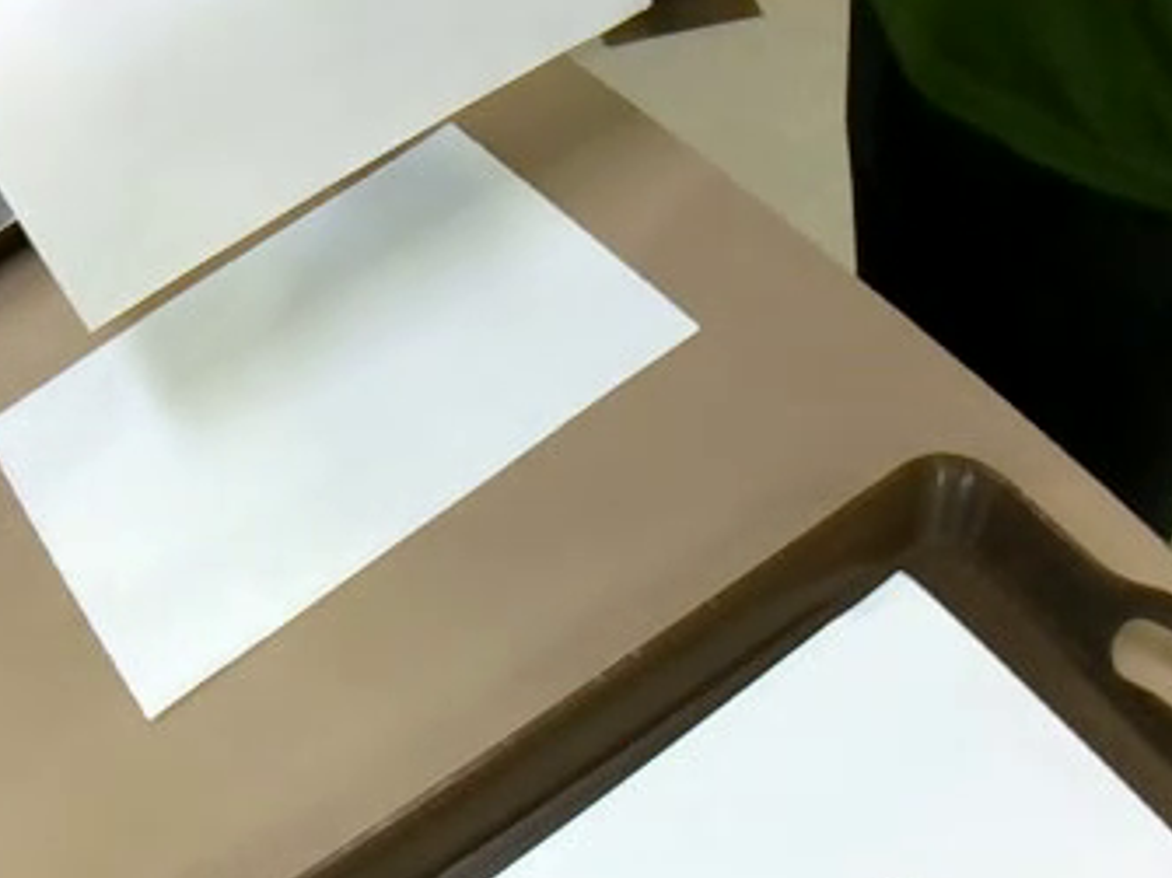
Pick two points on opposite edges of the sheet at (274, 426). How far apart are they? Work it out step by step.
True size ≈ 29.7 cm
Endpoints: (65, 574), (569, 219)
Size in the image = √((569 − 65)² + (574 − 219)²) = 616 px
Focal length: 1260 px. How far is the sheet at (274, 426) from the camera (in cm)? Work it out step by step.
Depth = focal length × true size / size in the image = 1260 × 29.7 / 616 = 60.8 cm
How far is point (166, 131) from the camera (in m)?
0.474
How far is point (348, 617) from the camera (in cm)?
51.4
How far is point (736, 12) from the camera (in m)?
2.031
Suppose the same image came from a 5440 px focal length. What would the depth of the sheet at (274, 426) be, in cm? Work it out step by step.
Depth = focal length × true size / size in the image = 5440 × 29.7 / 616 = 262.3 cm
